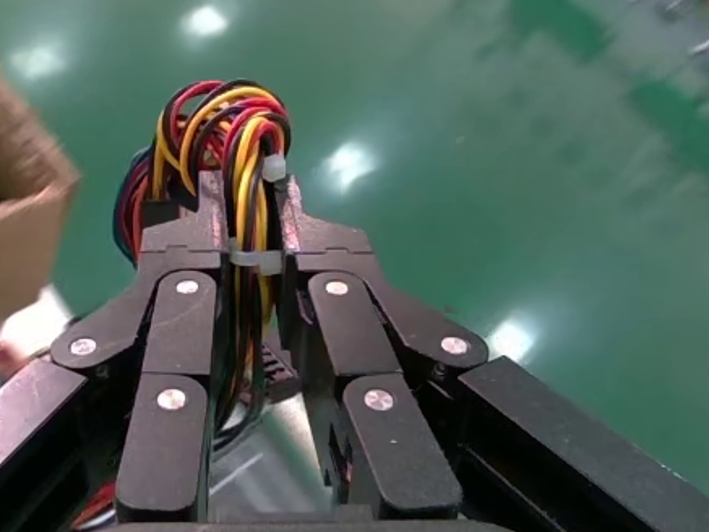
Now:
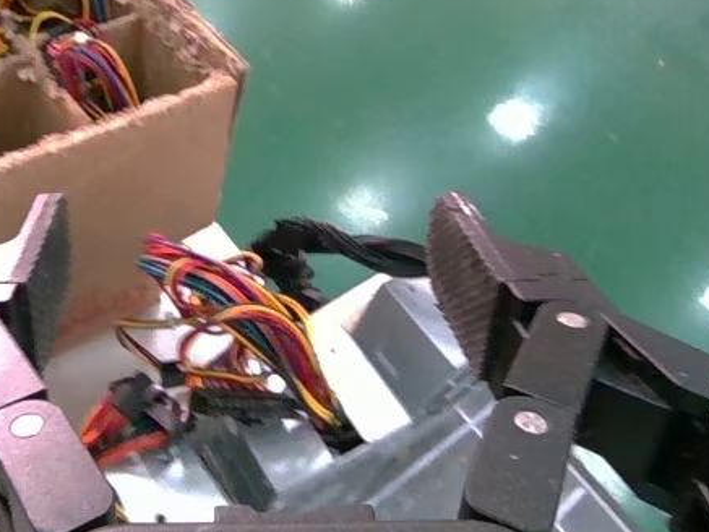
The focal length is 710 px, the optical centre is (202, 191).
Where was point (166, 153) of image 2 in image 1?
[3, 250]
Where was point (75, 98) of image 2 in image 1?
out of view
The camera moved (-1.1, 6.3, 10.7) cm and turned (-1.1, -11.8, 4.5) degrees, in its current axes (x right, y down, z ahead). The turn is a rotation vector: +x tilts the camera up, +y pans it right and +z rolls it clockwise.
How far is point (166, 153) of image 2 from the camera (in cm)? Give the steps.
Same point in image 1: (3, 250)
Lens distortion: small
With the camera's turn undone = (3, 250) rotated by (1.1, 11.8, -4.5) degrees = (159, 244)
Disparity in y = 244 − 153 = 91 px
Pixels from centre = 244 − 191 = 53 px
Depth = (focal length × move down − pixels from centre × move ahead) / disparity = (710 × 6.3 − 53 × 10.7) / 91 = (4473 − 567.1) / 91 = 3905.9 / 91 = 42.9 cm
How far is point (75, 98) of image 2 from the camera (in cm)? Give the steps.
Same point in image 1: out of view, so can't triangulate
Depth by eye ≈ 43.1 cm
